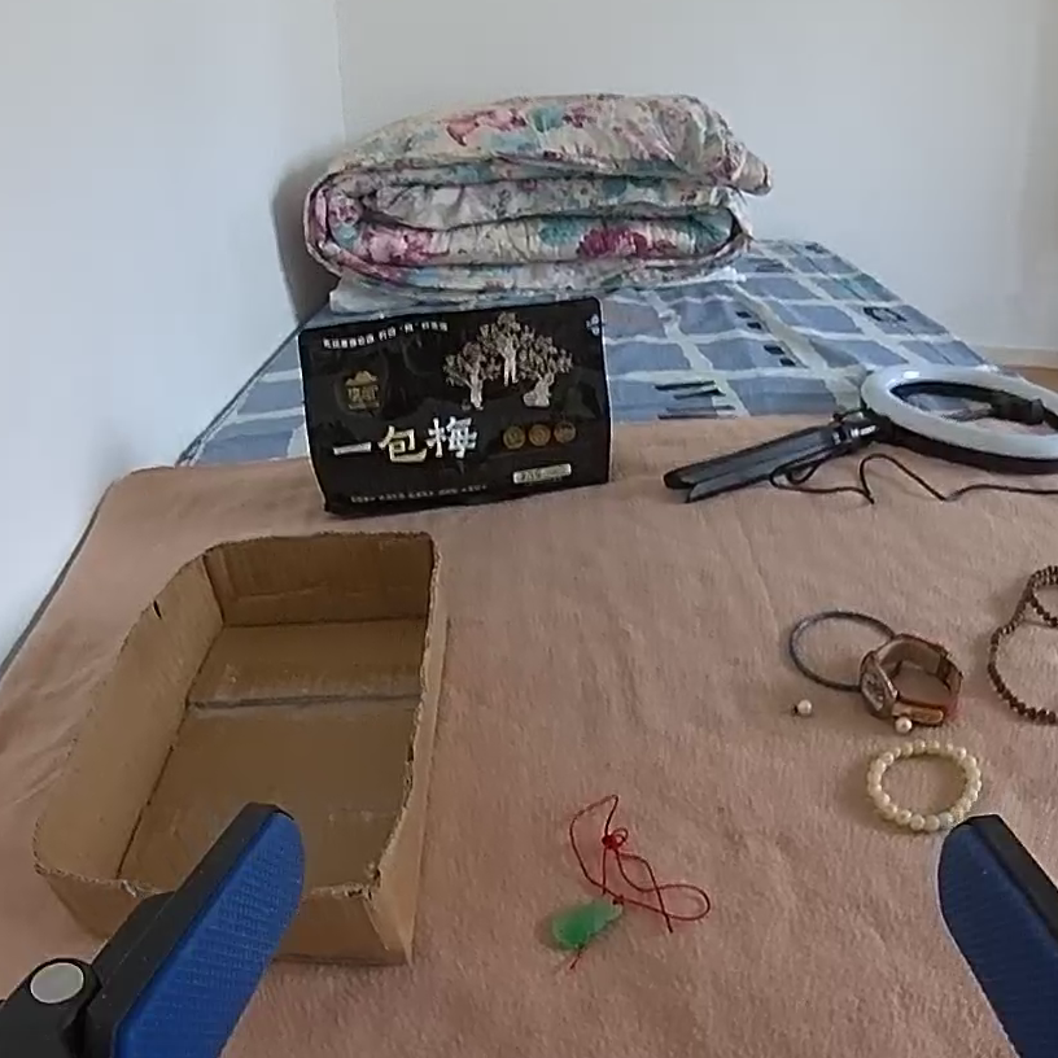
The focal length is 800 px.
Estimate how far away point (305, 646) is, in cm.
47.6
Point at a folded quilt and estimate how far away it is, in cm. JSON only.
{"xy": [533, 204], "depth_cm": 116.3}
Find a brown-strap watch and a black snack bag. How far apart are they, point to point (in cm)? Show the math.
Brown-strap watch: at (909, 674), depth ~ 44.7 cm
Black snack bag: at (455, 411), depth ~ 59.9 cm
Difference in the image plane ~ 35.0 cm
Depth difference = 59.9 - 44.7 = 15.2 cm
Straight-line distance = sqrt(difference in the image plane**2 + depth difference**2) = sqrt(35.0**2 + 15.2**2) = 38.2 cm
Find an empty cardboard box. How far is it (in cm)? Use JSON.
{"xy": [274, 709], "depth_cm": 43.0}
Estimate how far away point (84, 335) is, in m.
0.600
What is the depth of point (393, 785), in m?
0.382
